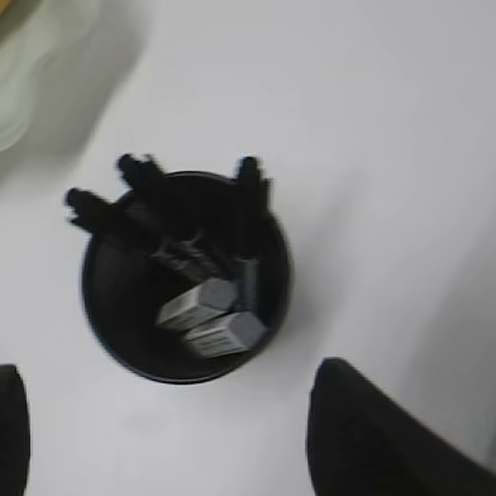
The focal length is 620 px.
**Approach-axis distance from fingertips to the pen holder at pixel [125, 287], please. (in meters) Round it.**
0.15 m.

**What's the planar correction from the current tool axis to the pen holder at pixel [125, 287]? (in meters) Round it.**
Left by 0.02 m, then down by 0.05 m.

